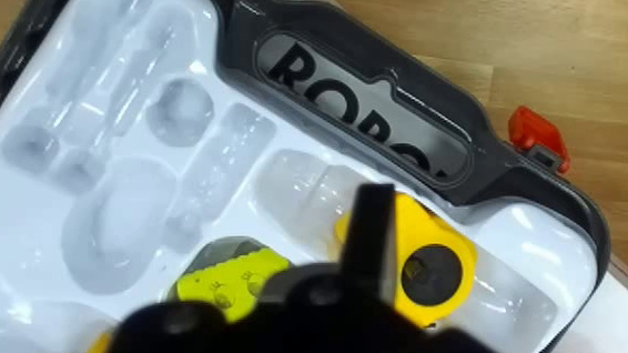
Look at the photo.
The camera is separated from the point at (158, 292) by 386 mm.
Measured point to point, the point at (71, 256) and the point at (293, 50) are 132 mm apart.
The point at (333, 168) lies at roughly 371 mm from the camera.
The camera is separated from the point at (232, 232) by 374 mm.
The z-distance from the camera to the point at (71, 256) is 384 mm.
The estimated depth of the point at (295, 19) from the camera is 349 mm.
